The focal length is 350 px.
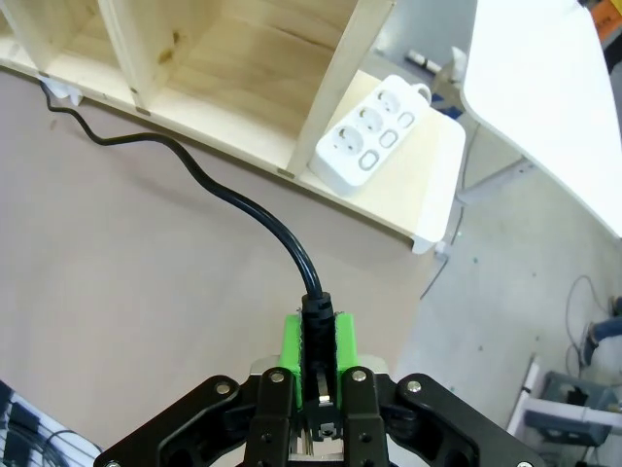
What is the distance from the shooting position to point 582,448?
1520 millimetres

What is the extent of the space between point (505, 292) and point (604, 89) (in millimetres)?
1069

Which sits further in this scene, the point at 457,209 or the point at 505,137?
the point at 457,209

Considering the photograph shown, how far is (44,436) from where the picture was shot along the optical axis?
0.407m

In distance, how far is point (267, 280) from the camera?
0.420 meters

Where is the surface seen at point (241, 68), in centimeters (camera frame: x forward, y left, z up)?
(39.3, 9.1, 21.2)

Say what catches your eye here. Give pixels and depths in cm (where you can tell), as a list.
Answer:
- cable (209,180)
- strip (374,140): 39.5 cm

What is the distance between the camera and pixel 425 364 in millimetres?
1397

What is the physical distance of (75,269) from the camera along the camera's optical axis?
1.196 feet

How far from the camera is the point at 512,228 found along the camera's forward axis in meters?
1.640

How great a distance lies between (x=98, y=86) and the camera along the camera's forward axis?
349 mm

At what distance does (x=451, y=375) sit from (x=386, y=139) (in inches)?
53.03

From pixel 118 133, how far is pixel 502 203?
1.761 m

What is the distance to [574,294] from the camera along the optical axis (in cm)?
168.7

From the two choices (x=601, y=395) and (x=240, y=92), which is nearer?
(x=240, y=92)

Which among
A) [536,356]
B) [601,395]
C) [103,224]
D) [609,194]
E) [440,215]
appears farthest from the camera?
[536,356]

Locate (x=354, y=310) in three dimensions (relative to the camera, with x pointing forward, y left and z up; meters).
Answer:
(0.438, -0.049, -0.088)

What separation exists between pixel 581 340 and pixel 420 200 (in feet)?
6.633
